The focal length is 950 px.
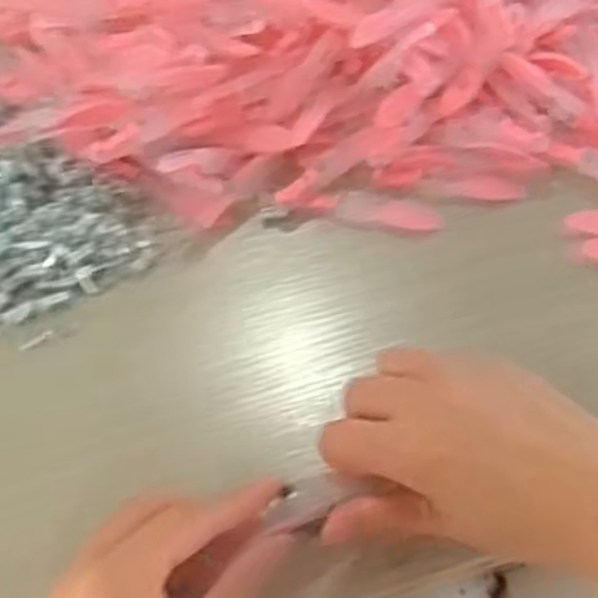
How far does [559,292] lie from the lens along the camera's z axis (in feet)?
1.405

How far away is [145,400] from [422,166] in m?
0.173

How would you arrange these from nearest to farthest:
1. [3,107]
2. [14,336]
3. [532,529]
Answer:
[532,529]
[14,336]
[3,107]

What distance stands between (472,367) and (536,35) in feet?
0.733

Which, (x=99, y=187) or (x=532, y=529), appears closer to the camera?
(x=532, y=529)

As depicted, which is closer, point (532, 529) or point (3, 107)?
point (532, 529)

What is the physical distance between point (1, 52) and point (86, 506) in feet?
0.882

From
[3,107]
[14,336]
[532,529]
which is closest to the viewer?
[532,529]

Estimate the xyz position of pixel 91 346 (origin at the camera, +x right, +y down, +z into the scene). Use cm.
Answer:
(-9.4, 2.2, 45.3)

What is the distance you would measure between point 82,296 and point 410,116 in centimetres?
18.1

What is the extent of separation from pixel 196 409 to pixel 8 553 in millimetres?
96

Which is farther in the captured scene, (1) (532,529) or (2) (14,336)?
(2) (14,336)

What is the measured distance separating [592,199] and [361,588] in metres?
0.216

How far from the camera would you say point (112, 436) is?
1.421 ft

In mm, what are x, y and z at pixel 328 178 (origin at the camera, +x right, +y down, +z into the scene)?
(15, -60, 474)

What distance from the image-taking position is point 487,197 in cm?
46.5

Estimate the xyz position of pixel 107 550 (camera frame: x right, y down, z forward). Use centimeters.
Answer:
(-6.3, 8.4, 33.2)

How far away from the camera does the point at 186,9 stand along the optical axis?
50.6 centimetres

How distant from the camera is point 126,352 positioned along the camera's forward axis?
451 mm

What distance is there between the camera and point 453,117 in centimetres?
48.5

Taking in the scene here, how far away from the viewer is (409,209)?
470 millimetres

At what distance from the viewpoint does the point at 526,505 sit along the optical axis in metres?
0.329

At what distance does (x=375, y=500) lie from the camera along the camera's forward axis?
14.06 inches
